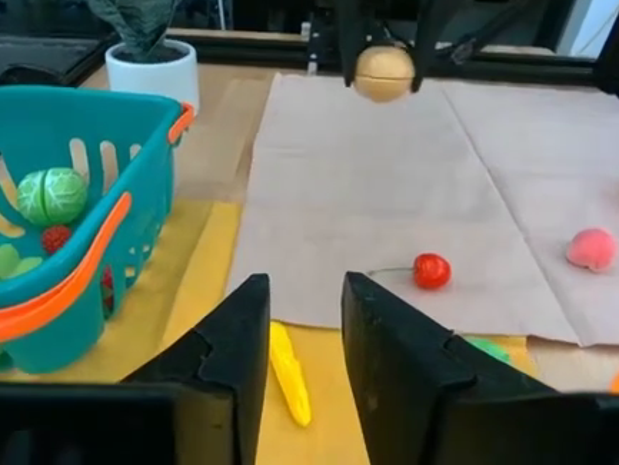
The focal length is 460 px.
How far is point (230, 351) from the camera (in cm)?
6.7
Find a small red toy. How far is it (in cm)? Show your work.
Position in the image: (431, 265)
Edge pixels: (413, 271), (451, 271)
Apparent size = 451 - 413 = 38 px
True size ≈ 2.4 cm
Distance from the camera = focal length · true size / apparent size = 460 · 2.4 / 38 = 29.1 cm
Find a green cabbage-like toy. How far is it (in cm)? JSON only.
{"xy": [52, 193], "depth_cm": 34.6}
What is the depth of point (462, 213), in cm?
39.2
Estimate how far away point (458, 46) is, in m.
0.637
